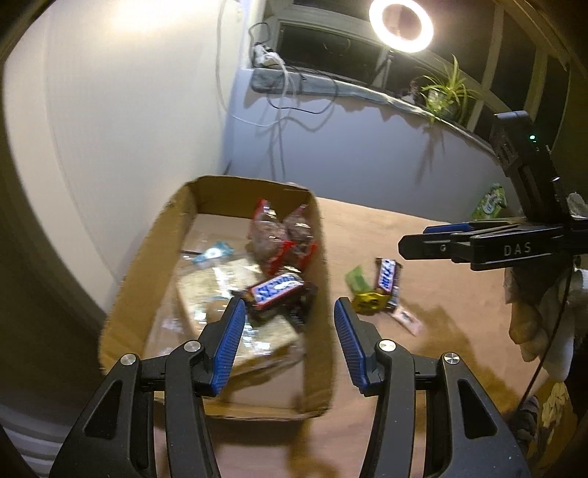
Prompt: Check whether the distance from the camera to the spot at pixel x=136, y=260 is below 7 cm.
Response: no

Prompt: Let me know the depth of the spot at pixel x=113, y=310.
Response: Along the camera's viewing axis, the spot at pixel x=113, y=310 is 13.0 cm out.

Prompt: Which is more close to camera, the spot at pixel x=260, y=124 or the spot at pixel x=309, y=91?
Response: In the depth comparison of the spot at pixel x=260, y=124 and the spot at pixel x=309, y=91, the closer one is the spot at pixel x=309, y=91.

